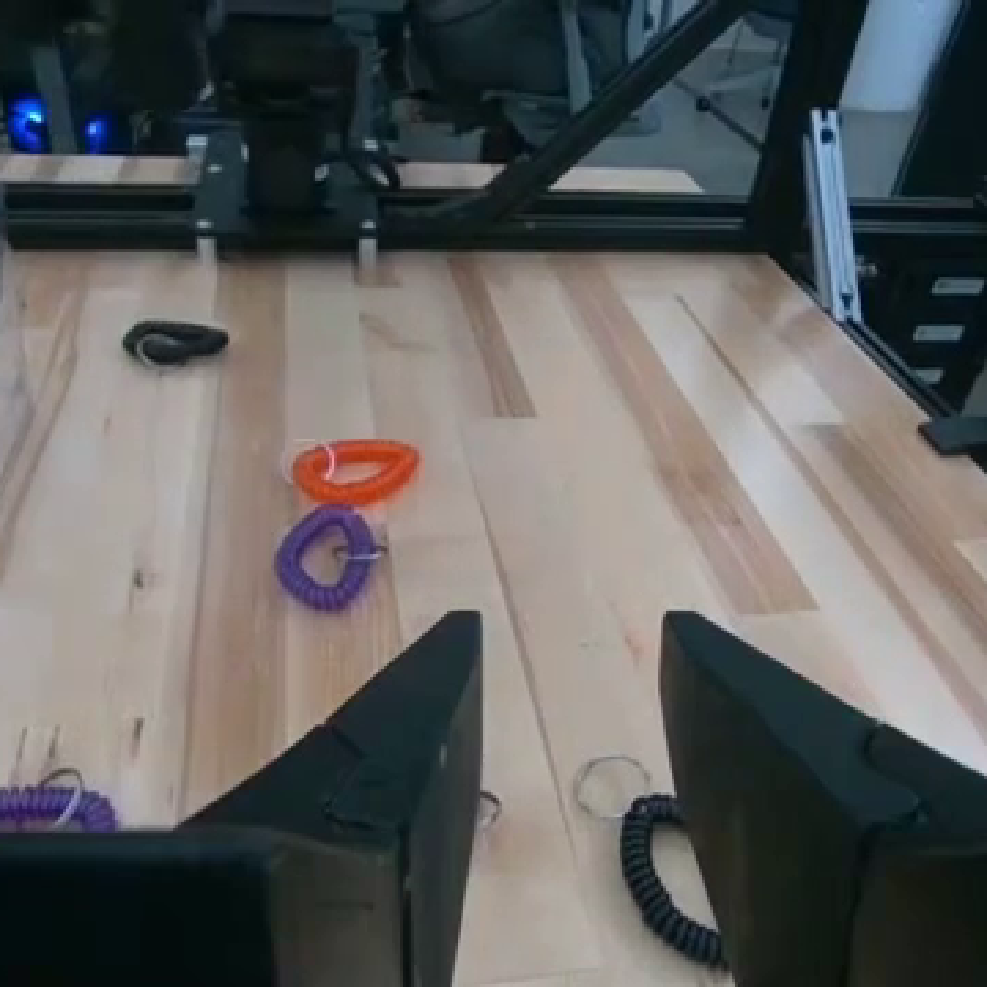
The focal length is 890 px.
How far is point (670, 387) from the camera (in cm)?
52.0
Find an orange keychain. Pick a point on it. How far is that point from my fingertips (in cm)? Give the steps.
Where the fingertips would meet: at (579, 656), depth: about 11.0 cm
Orange keychain: at (385, 453), depth: about 43.5 cm
Ahead = object depth - fingertip depth = 43.5 - 11.0 = 32.5 cm
Right of the fingertips: about -6.5 cm
Down from the fingertips: about -4.2 cm
Straight-line distance = sqrt(ahead^2 + right^2 + down^2) = sqrt(32.5^2 + (-6.5)^2 + (-4.2)^2) = 33.4 cm
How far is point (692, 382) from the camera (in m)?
0.528
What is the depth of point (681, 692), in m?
0.097
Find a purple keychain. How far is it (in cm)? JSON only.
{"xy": [330, 599], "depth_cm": 36.0}
